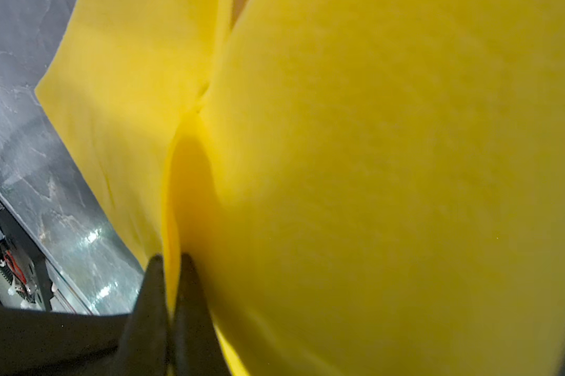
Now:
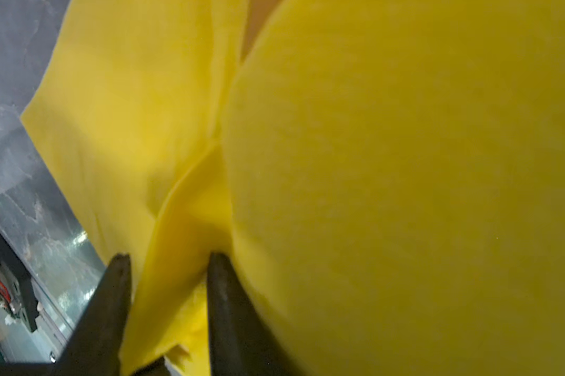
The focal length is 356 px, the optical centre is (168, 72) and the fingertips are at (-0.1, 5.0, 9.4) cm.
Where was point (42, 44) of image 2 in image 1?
[54, 22]
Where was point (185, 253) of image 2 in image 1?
[187, 198]
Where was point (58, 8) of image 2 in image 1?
out of view
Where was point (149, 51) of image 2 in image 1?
[157, 17]
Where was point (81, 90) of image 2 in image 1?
[94, 60]
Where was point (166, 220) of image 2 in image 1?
[170, 170]
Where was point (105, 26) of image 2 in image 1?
out of view
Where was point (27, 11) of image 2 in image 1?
out of view
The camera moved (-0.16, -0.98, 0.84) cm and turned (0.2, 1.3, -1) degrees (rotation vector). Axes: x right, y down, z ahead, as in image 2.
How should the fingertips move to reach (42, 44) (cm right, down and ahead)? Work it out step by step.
In image 1: (54, 22)
Lens distortion: small
Corrected for the turn = (54, 22) rotated by (-0.2, -1.3, 1) degrees = (46, 21)
Disparity in y = 21 − 44 = -23 px
Pixels from centre = 21 − 72 = -51 px
Depth = (focal length × move down − pixels from centre × move ahead) ÷ disparity = (356 × (-0.98) − (-51) × 0.84) ÷ (-23) = (-348.88 − (-42.84)) ÷ (-23) = -306.04 ÷ (-23) = 13.3 cm
Right of the camera = (x − centre x) × depth ÷ focal length = (42 − 168) × 13.3 ÷ 356 = -4.7 cm
Down from the camera = (y − centre y) × depth ÷ focal length = (44 − 72) × 13.3 ÷ 356 = -1.0 cm
Offset = (right, down, depth) − fingertips = (-4.7, -1.0, 13.3) − (-0.1, 5.0, 9.4) = (-4.6, -6.0, 3.9) cm
Between the fingers? no
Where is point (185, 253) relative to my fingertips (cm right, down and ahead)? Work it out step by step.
In image 1: (187, 198)
Lens distortion: small
Corrected for the turn = (187, 198) rotated by (-0.2, -1.3, 1) degrees = (177, 200)
Disparity in y = 200 − 253 = -53 px
Pixels from centre = 200 − 72 = 128 px
Depth = (focal length × move down − pixels from centre × move ahead) ÷ disparity = (356 × (-0.98) − 128 × 0.84) ÷ (-53) = (-348.88 − 107.52) ÷ (-53) = -456.4 ÷ (-53) = 8.6 cm
Right of the camera ≈ 0.4 cm
Down from the camera ≈ 4.1 cm
Offset = (right, down, depth) − fingertips = (0.4, 4.1, 8.6) − (-0.1, 5.0, 9.4) = (0.5, -0.9, -0.8) cm
Between the fingers? maybe
